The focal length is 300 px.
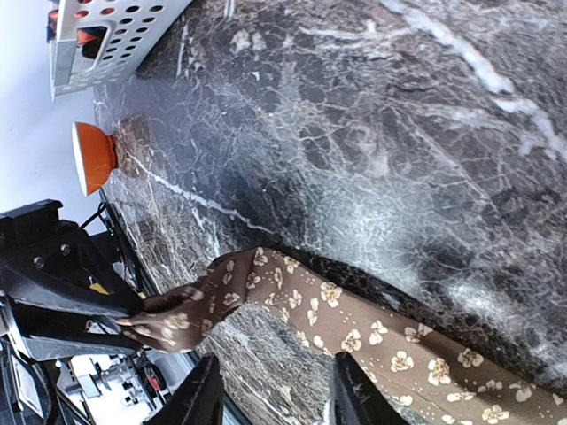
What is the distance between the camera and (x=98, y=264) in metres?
0.154

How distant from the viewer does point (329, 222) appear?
0.123 metres

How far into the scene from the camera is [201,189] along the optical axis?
20.4 centimetres

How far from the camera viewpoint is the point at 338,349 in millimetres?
121

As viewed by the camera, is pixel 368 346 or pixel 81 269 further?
pixel 81 269

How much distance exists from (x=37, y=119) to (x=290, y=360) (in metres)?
0.632

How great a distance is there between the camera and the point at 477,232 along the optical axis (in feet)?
0.252

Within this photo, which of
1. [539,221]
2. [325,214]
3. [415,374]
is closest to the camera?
[539,221]

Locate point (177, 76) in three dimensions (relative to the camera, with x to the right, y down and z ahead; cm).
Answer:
(-6.9, -9.7, 19.3)

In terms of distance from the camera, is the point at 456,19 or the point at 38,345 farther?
the point at 38,345

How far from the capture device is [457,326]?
0.286 ft

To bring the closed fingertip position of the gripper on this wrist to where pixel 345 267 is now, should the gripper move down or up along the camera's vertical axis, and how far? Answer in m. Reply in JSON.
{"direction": "up", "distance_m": 0.029}

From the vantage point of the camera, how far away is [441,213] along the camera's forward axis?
8.5 cm

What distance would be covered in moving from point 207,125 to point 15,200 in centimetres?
61.1

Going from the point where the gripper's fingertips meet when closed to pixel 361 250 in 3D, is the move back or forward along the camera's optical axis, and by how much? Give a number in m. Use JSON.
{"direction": "forward", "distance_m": 0.020}

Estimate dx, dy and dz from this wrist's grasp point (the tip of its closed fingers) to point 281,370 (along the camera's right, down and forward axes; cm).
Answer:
(0.4, 5.6, 9.5)

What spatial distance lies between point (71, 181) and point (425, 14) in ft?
2.329

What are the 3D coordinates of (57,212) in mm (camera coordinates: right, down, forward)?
(-146, 0, 167)

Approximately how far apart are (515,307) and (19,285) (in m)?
0.212

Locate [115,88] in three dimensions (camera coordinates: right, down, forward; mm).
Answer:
(-208, -163, 335)

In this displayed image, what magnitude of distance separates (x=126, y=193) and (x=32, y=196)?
33.8 centimetres

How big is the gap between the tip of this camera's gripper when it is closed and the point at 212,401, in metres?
0.025

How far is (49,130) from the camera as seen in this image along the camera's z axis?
0.489 metres

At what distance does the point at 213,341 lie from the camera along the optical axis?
10.92 inches

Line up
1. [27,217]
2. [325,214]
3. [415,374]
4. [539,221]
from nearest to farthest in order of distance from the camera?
[539,221]
[415,374]
[325,214]
[27,217]

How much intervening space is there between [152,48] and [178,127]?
0.085 metres

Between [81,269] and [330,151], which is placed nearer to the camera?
[330,151]
